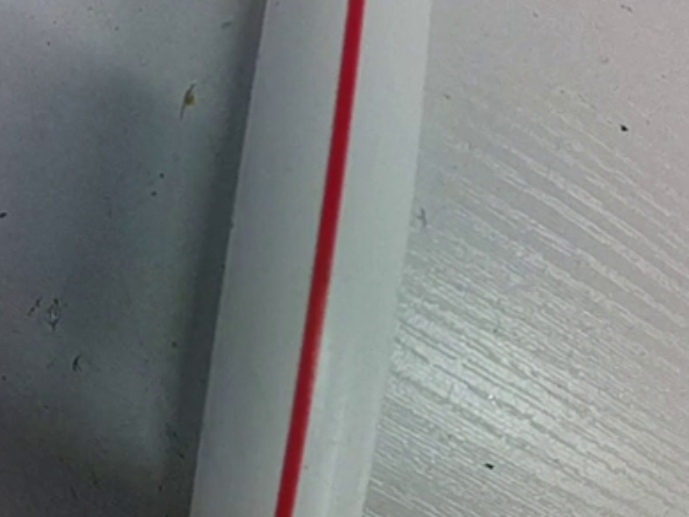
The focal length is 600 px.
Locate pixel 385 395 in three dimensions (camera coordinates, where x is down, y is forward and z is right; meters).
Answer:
(0.022, 0.094, 0.007)

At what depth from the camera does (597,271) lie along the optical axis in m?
0.102

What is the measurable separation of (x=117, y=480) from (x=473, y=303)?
67 millimetres

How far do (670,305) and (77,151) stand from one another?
0.111 metres

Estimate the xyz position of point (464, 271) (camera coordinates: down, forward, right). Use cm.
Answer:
(0.2, 10.0, 2.0)

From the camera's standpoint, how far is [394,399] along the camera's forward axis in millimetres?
97

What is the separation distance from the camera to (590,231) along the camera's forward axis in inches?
4.04

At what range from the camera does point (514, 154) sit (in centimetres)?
10.2

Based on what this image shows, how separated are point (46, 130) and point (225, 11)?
0.122 feet

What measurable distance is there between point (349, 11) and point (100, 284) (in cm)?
6.0

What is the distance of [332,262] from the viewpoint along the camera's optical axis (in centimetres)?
8.8

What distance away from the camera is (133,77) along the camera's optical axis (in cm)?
9.4

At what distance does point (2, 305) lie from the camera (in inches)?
3.55

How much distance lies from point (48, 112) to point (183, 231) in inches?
1.26

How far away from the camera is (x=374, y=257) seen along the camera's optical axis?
91 mm

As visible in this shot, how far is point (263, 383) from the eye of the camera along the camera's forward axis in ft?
0.283

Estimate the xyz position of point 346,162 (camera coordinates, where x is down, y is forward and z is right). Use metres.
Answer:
(-0.014, 0.089, 0.000)

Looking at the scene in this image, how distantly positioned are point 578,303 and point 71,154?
0.091m
